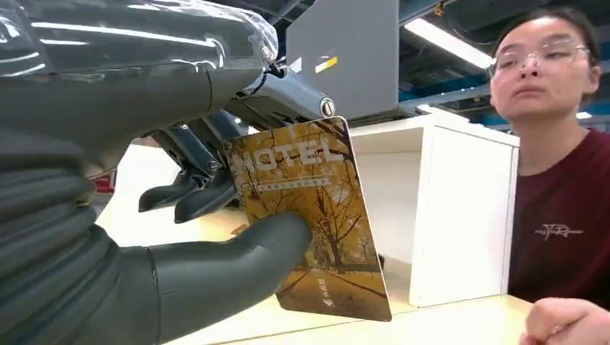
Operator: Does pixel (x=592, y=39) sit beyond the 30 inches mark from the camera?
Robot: no
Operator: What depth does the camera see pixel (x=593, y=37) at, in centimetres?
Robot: 45.4
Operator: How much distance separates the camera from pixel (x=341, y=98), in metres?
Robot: 0.511
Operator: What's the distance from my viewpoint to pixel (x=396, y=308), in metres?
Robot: 0.339
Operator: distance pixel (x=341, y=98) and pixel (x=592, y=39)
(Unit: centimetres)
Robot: 37.9
